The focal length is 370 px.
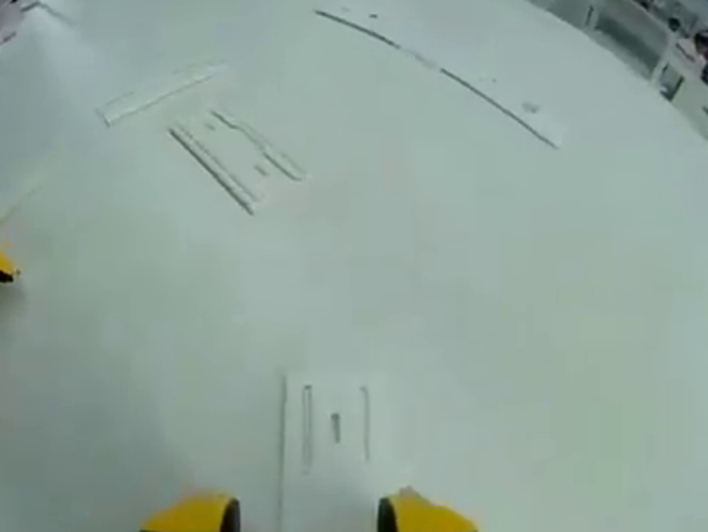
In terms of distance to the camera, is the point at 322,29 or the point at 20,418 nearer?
the point at 20,418

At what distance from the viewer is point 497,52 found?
368 millimetres

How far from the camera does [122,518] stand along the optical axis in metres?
0.102

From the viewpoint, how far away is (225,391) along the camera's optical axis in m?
0.139

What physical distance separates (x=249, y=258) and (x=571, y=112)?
0.355 m

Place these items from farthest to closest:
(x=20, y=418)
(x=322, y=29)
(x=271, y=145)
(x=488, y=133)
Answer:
1. (x=322, y=29)
2. (x=488, y=133)
3. (x=271, y=145)
4. (x=20, y=418)

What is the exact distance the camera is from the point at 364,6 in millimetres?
392

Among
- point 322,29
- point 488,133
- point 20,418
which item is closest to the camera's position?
point 20,418

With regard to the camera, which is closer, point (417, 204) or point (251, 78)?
point (417, 204)

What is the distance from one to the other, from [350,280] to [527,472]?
0.123m

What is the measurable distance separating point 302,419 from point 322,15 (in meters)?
0.415

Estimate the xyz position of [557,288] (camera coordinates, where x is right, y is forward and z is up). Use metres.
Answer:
(0.117, 0.192, -0.009)

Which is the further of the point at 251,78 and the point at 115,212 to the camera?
the point at 251,78

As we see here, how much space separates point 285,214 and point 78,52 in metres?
0.394

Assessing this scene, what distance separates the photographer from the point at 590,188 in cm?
25.2

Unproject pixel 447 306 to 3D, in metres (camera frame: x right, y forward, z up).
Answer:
(0.045, 0.175, -0.019)

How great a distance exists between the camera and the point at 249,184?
0.199 metres

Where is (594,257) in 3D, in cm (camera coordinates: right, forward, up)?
(16.1, 21.2, 1.2)

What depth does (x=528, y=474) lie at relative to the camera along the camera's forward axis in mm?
137

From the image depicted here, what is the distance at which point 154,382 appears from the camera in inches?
5.35

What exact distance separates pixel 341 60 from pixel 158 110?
0.517ft

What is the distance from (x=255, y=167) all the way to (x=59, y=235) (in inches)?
4.92

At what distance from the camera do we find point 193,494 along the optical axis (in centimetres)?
11.5
